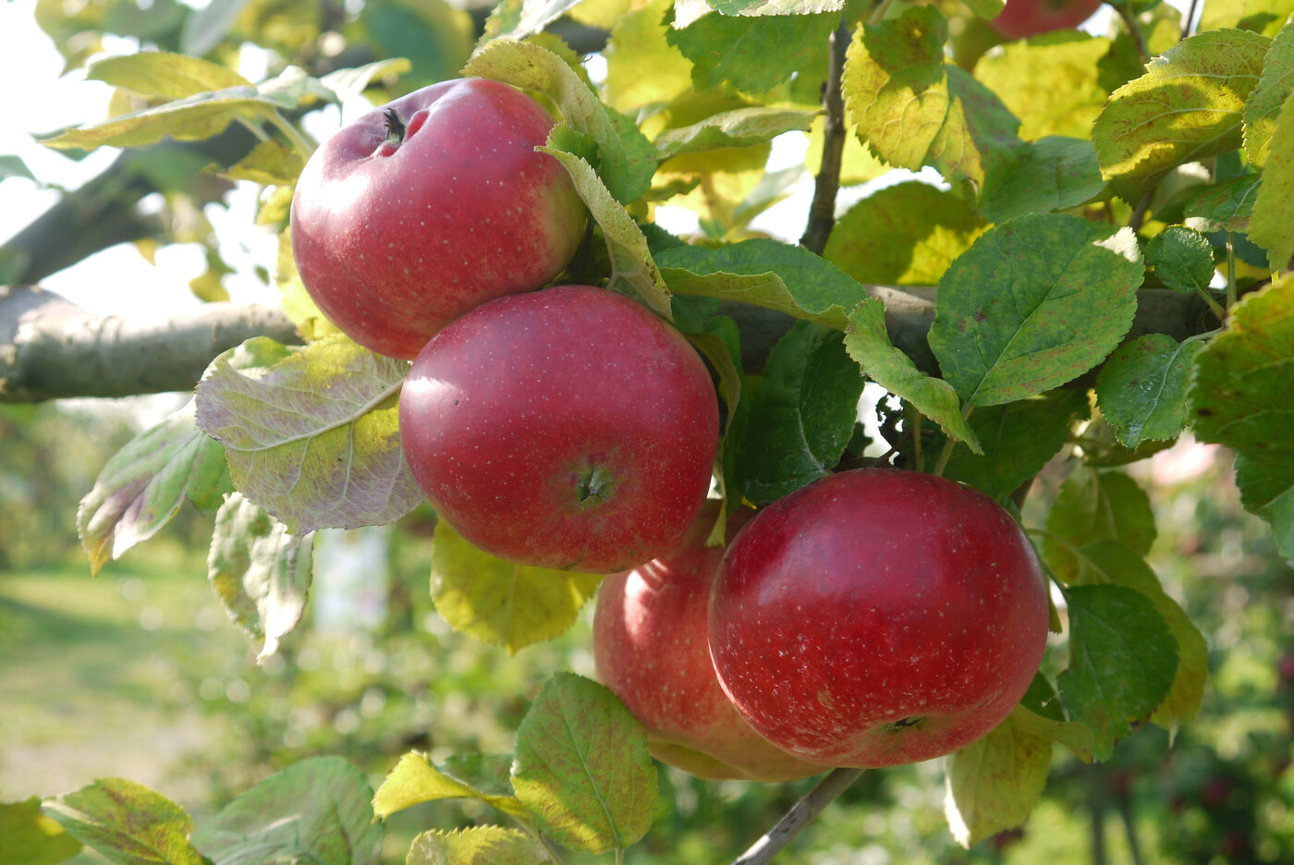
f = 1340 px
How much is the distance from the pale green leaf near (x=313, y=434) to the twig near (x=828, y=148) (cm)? around 16.1 centimeters
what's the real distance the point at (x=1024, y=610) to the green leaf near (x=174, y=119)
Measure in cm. around 26.2 centimeters
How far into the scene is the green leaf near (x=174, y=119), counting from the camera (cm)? around 37.5 centimeters
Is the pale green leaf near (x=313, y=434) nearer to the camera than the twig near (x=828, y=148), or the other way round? the pale green leaf
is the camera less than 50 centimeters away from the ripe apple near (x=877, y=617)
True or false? true
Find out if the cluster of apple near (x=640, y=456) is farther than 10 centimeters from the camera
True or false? true
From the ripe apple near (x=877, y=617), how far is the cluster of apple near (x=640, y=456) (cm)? around 6.1 centimeters
